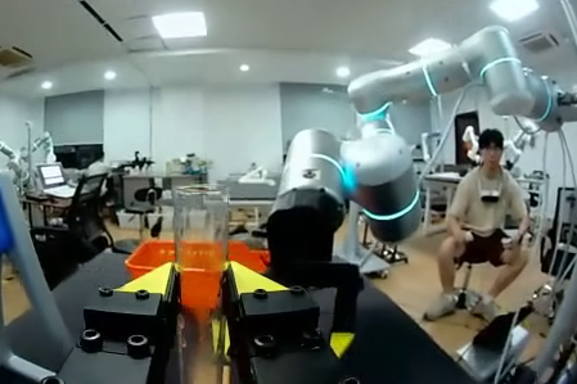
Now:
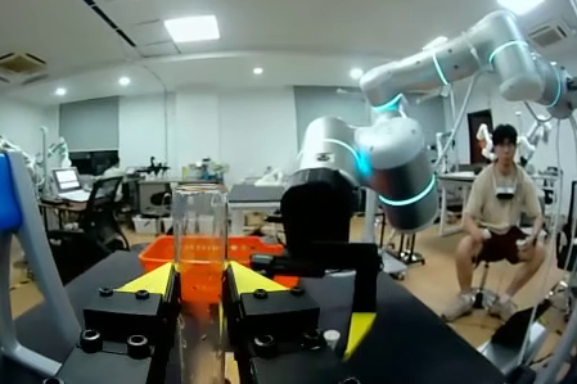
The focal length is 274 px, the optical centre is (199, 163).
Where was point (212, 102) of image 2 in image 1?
[198, 97]
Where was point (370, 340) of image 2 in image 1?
[351, 348]
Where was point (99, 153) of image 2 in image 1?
[84, 147]
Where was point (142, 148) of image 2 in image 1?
[126, 142]
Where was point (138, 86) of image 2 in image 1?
[123, 81]
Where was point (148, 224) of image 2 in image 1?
[132, 219]
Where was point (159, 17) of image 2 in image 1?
[147, 13]
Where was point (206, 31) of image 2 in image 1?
[193, 28]
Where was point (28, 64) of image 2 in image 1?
[15, 58]
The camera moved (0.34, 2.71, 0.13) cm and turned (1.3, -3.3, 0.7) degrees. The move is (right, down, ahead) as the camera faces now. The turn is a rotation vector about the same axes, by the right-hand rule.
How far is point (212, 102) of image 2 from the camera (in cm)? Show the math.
Match in image 1: (198, 97)
Lens distortion: small
Without the rotation = (198, 97) rotated by (-1.3, 3.3, -0.7) degrees = (213, 103)
Disparity in x = 213 - 212 = 1 px, too small to triangulate
Estimated depth ≈ 517.2 cm
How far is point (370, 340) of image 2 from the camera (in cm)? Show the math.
Match in image 1: (351, 348)
Lens distortion: too large to triangulate
Estimated depth ≈ 26.9 cm
